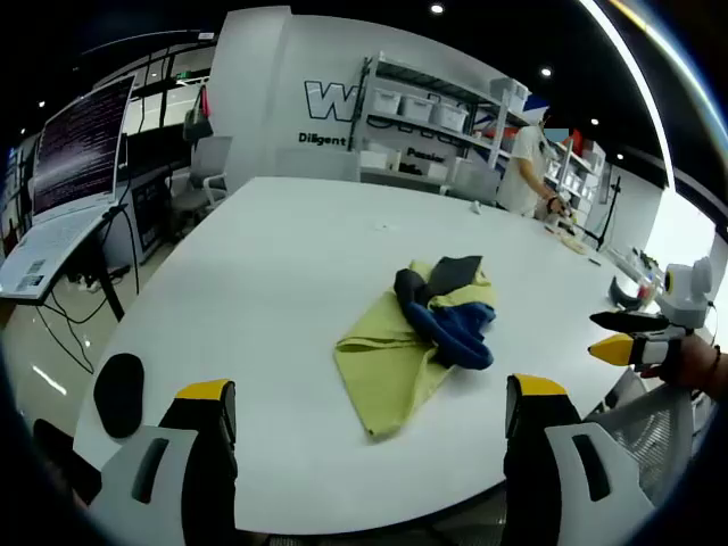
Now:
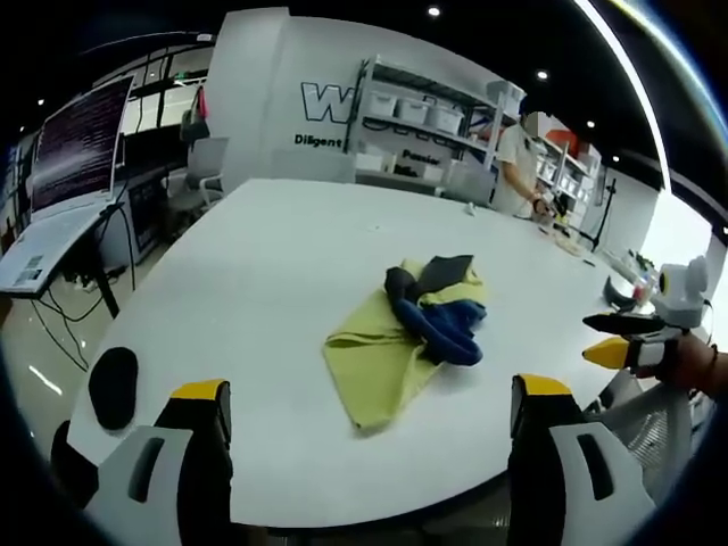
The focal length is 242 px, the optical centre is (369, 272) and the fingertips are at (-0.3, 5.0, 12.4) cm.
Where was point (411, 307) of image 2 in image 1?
[421, 310]
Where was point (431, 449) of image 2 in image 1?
[442, 454]
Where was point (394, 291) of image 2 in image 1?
[403, 294]
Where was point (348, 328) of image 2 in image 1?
[358, 332]
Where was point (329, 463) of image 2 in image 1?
[340, 469]
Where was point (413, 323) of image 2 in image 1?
[424, 326]
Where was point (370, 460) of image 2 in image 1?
[379, 465]
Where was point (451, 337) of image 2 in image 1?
[461, 340]
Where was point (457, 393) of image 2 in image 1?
[468, 396]
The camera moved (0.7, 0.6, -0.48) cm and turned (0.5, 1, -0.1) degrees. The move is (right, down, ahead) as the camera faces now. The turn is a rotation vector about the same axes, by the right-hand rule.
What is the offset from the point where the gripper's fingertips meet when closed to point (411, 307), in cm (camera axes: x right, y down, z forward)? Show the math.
Same point in image 1: (421, 310)
Lens distortion: small
Without the rotation = (421, 310) rotated by (-0.5, -1, 0.1) degrees = (417, 312)
Parallax in x = 417 - 411 = 6 px, too small to triangulate
Depth ~ 28.0 cm
Right of the camera = (x - centre x) * depth / focal length = (411 - 369) * 28.0 / 242 = 4.9 cm
Down from the camera = (y - centre y) * depth / focal length = (307 - 272) * 28.0 / 242 = 4.0 cm
From the fingertips = (right, down, depth) - fingertips = (4.9, 4.0, 28.0) - (-0.3, 5.0, 12.4) = (5.2, -1.0, 15.6) cm
Would closing now pinch that exact spot? no
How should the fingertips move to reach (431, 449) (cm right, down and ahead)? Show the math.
Same point in image 1: (442, 454)
Lens distortion: too large to triangulate
Depth ~ 17.2 cm
Right of the camera ~ 5.7 cm
Down from the camera ~ 16.2 cm
From the fingertips = (right, down, depth) - fingertips = (5.7, 16.2, 17.2) - (-0.3, 5.0, 12.4) = (6.0, 11.2, 4.8) cm
Would closing now pinch that exact spot? no
